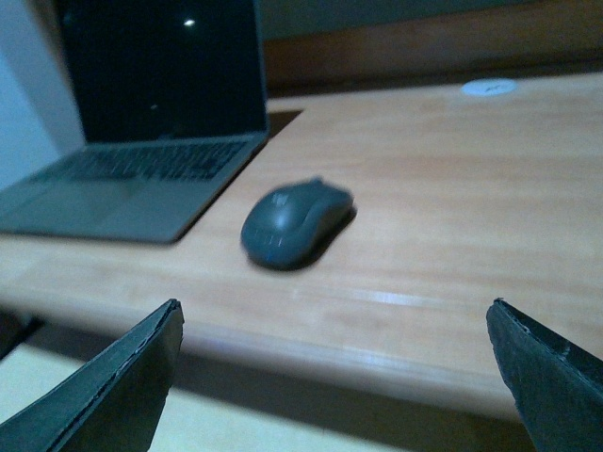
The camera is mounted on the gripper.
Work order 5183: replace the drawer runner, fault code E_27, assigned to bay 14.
(1) Could you estimate how far the surface at (536, 327) is from the camera (inches)?
Solution: The camera is 3.4 in from the surface at (536, 327).
(2) For this photo, is the surface at (333, 366) or the surface at (529, 92) closer to the camera?
Solution: The surface at (333, 366) is nearer.
(3) Farther one, the surface at (513, 326) or the mouse seen at (293, 222)?
Solution: The mouse seen at (293, 222).
(4) Work out how far the surface at (513, 326) is from the mouse seen at (293, 222). Use inches.
Solution: The distance is about 6.9 in.
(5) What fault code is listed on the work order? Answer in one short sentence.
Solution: The fault code listed is E_27.
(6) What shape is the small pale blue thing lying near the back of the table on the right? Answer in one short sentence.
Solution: It looks round and flat, like a disc.
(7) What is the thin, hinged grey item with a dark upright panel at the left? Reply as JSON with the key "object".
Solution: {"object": "laptop"}
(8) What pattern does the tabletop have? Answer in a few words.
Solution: Light wood grain
